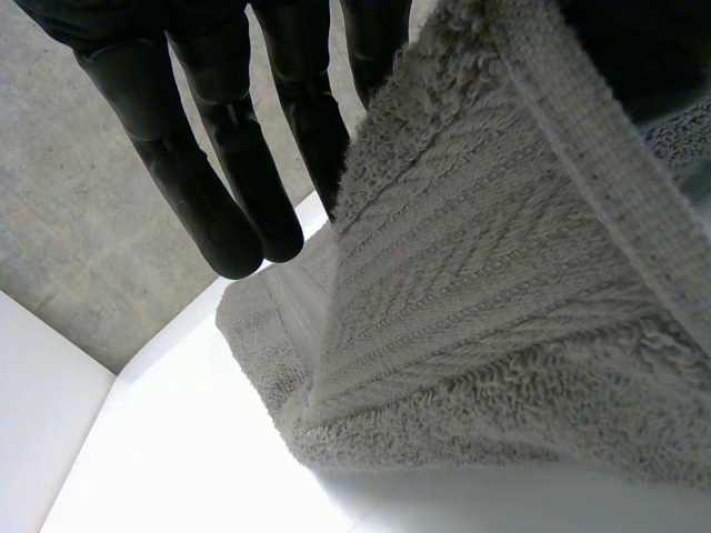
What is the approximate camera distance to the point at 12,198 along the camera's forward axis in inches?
21.71

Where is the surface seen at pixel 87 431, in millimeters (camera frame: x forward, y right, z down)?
(493, -307, 184)

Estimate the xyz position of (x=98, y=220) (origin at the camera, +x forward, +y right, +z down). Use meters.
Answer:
(0.585, -0.349, -0.067)

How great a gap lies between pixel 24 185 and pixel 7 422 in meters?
0.299

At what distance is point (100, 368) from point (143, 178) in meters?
0.272

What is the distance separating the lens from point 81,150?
1.832 ft

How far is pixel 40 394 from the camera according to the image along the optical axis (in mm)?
481

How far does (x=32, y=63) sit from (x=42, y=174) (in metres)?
0.131

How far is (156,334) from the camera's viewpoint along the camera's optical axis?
64.2cm

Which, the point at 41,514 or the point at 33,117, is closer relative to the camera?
the point at 41,514

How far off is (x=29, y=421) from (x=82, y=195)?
0.286 metres

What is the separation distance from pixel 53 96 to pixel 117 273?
0.775ft

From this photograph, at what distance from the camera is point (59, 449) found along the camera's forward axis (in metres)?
0.445

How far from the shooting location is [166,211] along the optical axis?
0.605 meters

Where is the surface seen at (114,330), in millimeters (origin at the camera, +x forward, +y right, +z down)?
(627, -350, 87)

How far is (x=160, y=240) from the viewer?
612mm

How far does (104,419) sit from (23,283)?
0.245m

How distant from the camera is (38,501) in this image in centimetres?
38.5

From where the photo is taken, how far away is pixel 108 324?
623mm
